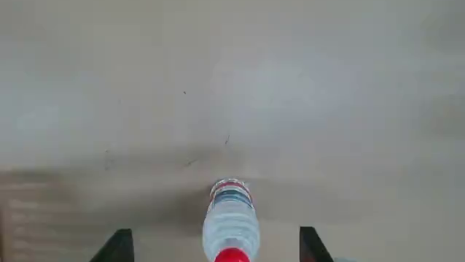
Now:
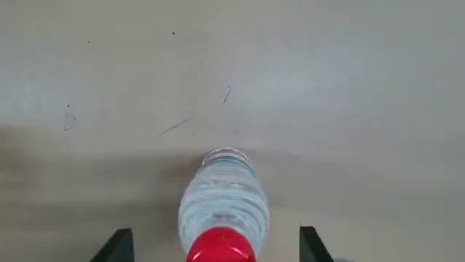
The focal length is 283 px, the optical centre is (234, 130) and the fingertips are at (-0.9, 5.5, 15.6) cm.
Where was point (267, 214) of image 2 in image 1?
[259, 234]
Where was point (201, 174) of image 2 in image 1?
[215, 209]
